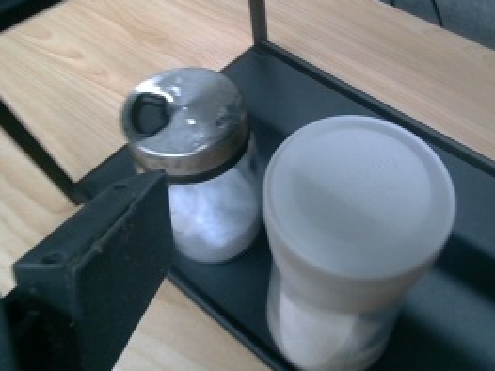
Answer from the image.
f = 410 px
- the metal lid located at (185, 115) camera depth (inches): 7
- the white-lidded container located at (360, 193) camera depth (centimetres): 12
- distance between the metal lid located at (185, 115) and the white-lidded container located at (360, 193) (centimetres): 9
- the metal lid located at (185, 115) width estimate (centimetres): 5
